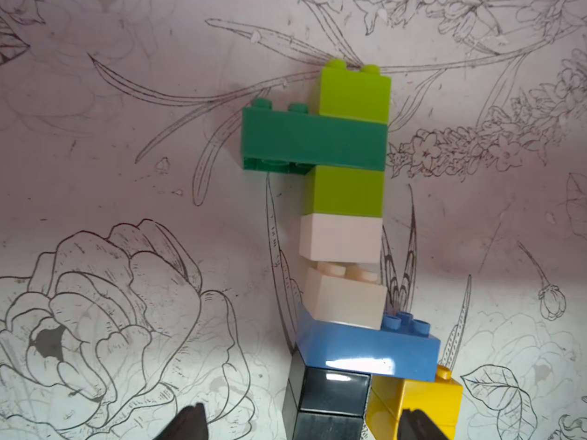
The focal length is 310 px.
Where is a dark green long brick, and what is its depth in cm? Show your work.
Pixel: (293, 140)
Endpoints: (241, 132), (386, 145)
Apparent size = √((386 − 241)² + (145 − 132)²) = 146 px
Physical size ≈ 6.3 cm
Depth = focal length × physical size ÷ apparent size = 310 × 6.3 ÷ 146 = 13.4 cm
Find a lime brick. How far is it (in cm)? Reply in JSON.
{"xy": [342, 190], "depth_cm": 13.7}
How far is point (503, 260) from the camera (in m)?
0.189
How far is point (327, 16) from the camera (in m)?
0.162
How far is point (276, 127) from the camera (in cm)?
13.0
